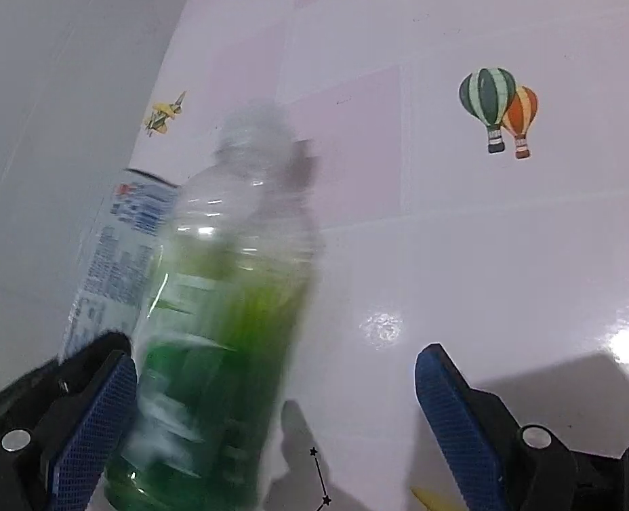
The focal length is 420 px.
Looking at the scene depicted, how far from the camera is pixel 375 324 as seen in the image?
0.185 metres

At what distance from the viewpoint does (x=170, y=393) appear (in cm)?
15.9

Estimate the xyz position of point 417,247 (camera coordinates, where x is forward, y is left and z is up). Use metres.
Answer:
(0.184, -0.047, 0.004)

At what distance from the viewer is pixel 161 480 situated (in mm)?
149

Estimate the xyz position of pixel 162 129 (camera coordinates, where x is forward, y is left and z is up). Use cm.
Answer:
(37.9, 14.8, 12.4)

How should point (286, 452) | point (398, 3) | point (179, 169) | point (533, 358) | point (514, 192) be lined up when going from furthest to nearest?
point (179, 169)
point (398, 3)
point (286, 452)
point (514, 192)
point (533, 358)

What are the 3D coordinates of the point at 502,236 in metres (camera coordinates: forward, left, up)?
(0.160, -0.078, 0.007)

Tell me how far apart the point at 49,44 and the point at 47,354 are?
1.130 ft

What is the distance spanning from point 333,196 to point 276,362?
0.092 m

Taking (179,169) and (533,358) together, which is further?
(179,169)

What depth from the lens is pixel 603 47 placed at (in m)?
0.144

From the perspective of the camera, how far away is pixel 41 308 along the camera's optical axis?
35.6 cm

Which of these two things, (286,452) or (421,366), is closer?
(421,366)

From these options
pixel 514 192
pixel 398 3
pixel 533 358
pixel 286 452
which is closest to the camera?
pixel 533 358

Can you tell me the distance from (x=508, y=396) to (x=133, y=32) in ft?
1.785

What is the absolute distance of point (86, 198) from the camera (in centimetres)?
39.9

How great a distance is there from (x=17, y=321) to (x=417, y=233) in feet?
1.246

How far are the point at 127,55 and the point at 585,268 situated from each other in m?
0.514

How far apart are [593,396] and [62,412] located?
0.164 meters

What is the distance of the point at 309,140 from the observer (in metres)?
0.246

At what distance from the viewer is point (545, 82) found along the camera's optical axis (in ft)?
0.530

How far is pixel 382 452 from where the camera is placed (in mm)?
163

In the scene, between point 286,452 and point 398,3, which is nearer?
point 286,452
